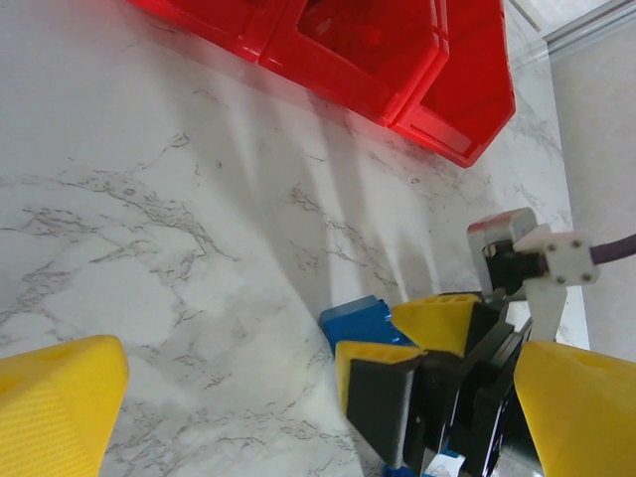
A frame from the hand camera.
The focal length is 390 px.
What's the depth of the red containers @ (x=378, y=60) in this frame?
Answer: approximately 32.1 centimeters
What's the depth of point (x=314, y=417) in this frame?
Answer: approximately 25.4 centimeters
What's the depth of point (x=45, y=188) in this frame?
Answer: approximately 18.2 centimeters
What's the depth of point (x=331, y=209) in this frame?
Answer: approximately 29.6 centimeters
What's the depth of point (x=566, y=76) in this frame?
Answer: approximately 73.0 centimeters
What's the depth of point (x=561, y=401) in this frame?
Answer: approximately 7.8 centimeters
